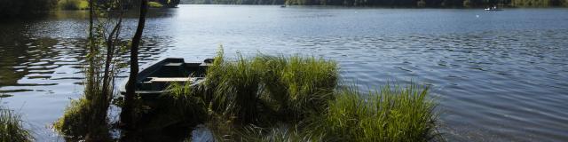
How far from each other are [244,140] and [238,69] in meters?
1.62

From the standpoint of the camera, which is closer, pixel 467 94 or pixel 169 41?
pixel 467 94

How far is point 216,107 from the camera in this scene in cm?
1002

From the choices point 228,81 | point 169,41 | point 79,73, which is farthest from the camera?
point 169,41

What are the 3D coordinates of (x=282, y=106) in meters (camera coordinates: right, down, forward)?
(-0.03, 0.74, 10.13)

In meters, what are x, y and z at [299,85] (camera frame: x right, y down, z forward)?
(0.32, 0.30, 10.13)

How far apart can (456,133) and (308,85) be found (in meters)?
3.16

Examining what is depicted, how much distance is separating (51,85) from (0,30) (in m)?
32.0

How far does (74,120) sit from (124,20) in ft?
177

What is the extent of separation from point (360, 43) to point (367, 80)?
15.8m

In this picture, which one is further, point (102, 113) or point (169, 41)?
point (169, 41)

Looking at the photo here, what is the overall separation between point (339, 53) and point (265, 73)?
16592mm

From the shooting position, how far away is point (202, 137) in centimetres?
930

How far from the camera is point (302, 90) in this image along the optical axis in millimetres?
9844

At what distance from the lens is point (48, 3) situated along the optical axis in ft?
242

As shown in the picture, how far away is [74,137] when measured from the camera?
28.9 feet

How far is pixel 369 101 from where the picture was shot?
312 inches

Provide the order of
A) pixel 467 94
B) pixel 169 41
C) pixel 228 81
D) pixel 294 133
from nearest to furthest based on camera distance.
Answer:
pixel 294 133
pixel 228 81
pixel 467 94
pixel 169 41

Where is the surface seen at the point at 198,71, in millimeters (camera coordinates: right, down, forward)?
(-2284, 12, 13055)

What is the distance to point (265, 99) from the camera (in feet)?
33.6

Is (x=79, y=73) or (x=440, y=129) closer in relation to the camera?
(x=440, y=129)

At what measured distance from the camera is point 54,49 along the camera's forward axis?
2839 cm

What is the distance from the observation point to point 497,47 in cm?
2883
